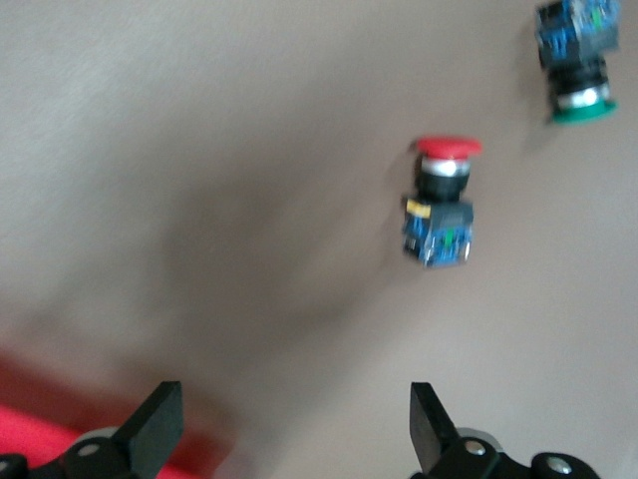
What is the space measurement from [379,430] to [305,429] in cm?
6.7

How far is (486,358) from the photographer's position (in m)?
0.337

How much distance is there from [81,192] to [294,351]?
160 millimetres

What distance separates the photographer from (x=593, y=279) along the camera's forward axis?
357 millimetres

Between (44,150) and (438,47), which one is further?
(438,47)

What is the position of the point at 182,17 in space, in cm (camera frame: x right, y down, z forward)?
(-6.7, -10.9, 18.5)

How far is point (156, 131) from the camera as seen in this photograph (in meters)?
0.196

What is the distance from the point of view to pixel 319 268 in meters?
0.253

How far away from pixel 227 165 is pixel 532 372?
0.340 meters

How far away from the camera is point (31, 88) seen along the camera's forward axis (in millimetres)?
173

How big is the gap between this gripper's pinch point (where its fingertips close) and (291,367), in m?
0.107

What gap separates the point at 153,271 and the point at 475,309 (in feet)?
0.799

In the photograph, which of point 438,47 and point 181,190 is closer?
point 181,190

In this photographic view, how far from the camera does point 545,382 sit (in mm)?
378

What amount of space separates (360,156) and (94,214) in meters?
0.152

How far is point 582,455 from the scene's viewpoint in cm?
44.5

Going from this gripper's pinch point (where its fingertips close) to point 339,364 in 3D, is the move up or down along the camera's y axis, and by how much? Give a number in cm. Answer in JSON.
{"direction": "down", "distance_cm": 2.6}

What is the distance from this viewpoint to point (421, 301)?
0.292m

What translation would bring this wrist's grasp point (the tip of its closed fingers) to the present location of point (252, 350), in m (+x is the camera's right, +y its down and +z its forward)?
(-0.035, 0.008, 0.089)

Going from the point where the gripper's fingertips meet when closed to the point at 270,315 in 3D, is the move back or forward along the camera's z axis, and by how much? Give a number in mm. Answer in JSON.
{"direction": "forward", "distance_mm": 86}

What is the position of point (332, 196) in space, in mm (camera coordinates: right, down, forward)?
(6, -30, 241)

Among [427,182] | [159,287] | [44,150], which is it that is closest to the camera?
[44,150]

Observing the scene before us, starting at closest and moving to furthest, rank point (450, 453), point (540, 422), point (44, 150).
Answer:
point (450, 453)
point (44, 150)
point (540, 422)

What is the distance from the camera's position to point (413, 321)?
0.295 metres

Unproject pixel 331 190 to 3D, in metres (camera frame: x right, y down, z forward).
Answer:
(0.006, -0.033, 0.240)

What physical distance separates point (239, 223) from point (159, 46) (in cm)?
9.7

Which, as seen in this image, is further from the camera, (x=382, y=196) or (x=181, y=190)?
(x=382, y=196)
